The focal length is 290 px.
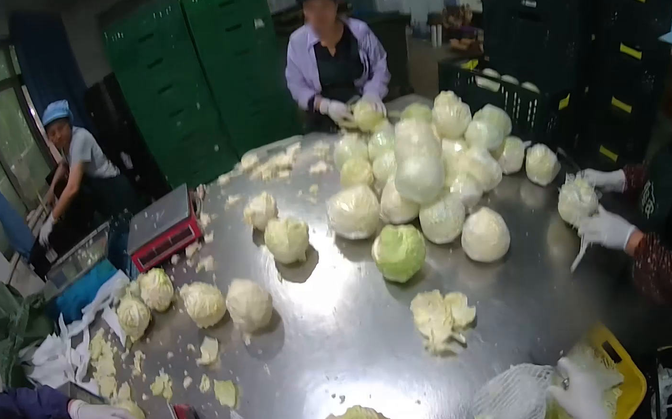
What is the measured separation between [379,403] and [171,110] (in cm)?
271.4

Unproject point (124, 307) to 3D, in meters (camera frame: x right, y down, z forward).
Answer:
(-0.717, 0.312, 0.750)

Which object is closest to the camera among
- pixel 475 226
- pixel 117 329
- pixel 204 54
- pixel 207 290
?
pixel 475 226

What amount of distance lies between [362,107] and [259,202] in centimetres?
69.1

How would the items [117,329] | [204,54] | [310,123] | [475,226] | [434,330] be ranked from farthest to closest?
[204,54]
[310,123]
[117,329]
[475,226]
[434,330]

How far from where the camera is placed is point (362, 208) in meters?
0.739

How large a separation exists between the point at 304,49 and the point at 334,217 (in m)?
1.006

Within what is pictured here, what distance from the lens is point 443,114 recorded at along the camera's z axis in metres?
0.918

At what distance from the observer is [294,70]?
4.531ft

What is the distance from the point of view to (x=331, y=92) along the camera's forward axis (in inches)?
52.56

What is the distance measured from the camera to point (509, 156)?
0.864 meters

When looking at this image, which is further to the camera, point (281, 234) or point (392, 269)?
point (281, 234)

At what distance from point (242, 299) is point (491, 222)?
1.979ft

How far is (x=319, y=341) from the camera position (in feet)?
2.054

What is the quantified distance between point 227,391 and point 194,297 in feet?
0.831

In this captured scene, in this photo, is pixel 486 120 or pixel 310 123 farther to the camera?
pixel 310 123

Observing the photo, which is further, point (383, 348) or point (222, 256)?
point (222, 256)

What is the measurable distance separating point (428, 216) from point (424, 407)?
1.476 ft

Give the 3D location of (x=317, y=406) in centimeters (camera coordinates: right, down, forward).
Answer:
(-5.0, 41.4, 51.9)

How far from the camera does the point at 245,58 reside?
81.81 inches

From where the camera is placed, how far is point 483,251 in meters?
0.625

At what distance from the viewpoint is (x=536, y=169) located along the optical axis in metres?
0.818

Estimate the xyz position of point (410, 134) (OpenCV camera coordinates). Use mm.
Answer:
(213, -217, 809)
